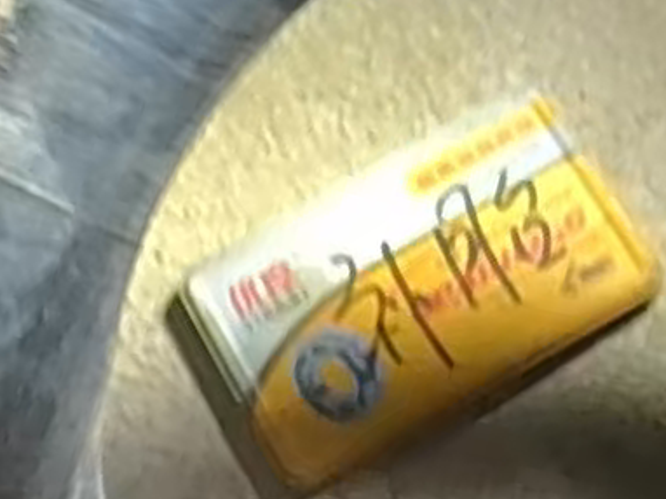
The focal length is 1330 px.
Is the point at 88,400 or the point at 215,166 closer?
the point at 88,400

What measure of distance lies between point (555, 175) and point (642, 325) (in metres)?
0.068

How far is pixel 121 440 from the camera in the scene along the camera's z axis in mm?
514

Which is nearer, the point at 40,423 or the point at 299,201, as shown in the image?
the point at 40,423

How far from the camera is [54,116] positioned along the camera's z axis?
27.2 cm

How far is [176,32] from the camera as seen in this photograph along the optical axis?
27.9 cm

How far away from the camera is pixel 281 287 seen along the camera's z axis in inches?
20.22

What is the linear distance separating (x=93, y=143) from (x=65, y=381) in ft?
0.175

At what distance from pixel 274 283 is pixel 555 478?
0.428 ft

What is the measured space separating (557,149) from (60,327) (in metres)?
0.291

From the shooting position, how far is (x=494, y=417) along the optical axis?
1.670 ft

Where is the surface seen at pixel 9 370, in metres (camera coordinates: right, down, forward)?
(-0.068, 0.025, 0.280)

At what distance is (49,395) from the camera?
11.35 inches

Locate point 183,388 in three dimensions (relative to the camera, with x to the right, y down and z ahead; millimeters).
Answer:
(-58, 54, 518)

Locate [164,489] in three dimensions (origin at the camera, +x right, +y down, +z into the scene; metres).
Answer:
(-0.065, 0.092, 0.509)

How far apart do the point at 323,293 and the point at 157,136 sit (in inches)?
9.18

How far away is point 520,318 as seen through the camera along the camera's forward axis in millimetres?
509

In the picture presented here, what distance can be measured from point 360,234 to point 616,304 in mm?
102

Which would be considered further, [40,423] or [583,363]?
[583,363]

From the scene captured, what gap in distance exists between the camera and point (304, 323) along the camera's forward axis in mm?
510

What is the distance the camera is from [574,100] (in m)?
0.546
